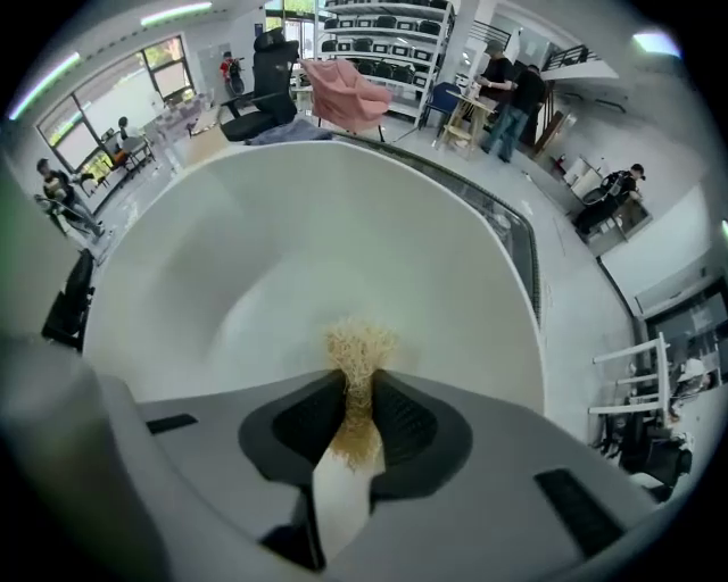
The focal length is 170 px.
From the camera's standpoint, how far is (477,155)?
6.184 ft

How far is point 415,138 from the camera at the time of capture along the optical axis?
1.803m

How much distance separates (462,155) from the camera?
5.804 feet

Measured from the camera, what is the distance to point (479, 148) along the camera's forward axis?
2.072 metres

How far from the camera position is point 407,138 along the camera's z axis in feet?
5.806

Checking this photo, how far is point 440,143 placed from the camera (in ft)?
6.025

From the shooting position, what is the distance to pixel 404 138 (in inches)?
69.10
